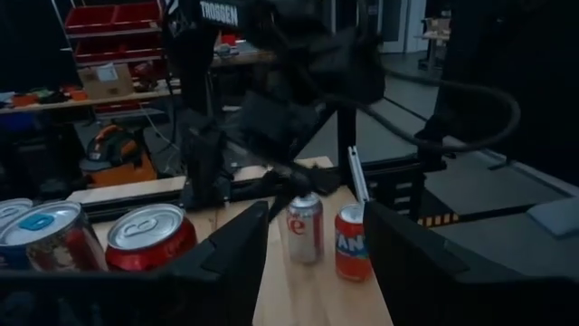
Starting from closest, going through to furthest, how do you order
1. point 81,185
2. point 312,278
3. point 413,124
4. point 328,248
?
point 312,278
point 328,248
point 81,185
point 413,124

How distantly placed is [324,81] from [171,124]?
313.7 cm

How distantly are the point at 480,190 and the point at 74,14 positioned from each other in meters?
4.31

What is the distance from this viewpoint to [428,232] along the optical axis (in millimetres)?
79

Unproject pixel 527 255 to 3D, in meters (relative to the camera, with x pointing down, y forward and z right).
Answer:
(0.489, 1.574, 1.284)

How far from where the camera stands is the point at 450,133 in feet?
2.45

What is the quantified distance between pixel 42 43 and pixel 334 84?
4.00 m

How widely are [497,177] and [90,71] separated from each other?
11.100 feet

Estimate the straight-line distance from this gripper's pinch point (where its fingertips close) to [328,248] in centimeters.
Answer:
47.4

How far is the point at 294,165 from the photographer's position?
32.1cm

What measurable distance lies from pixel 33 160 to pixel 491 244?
11.179ft

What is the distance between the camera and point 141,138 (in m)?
2.31

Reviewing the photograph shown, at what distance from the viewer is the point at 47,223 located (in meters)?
0.21

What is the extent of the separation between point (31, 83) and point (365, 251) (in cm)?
382.2

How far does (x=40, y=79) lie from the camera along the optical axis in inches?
115.68

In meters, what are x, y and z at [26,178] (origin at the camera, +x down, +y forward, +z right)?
(0.111, 2.469, -2.256)

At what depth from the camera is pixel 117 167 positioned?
2042 millimetres

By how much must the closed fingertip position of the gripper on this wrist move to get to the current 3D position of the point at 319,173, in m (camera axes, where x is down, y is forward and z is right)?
(-0.011, 0.193, 0.019)

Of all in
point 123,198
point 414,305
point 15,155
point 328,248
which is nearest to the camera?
point 414,305

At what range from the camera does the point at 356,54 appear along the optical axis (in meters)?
0.27

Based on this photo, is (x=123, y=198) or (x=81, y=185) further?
(x=81, y=185)

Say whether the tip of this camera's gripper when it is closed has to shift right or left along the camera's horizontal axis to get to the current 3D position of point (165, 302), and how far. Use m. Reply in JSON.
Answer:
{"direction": "left", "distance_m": 0.026}

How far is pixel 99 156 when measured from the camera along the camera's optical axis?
2.04 meters

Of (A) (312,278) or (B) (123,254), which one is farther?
(A) (312,278)

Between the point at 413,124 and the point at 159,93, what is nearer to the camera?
the point at 159,93

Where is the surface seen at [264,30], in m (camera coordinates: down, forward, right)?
(-0.148, 0.319, -0.029)

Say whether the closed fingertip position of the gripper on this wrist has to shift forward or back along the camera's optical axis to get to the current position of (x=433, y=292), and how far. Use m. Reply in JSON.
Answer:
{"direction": "back", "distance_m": 0.046}
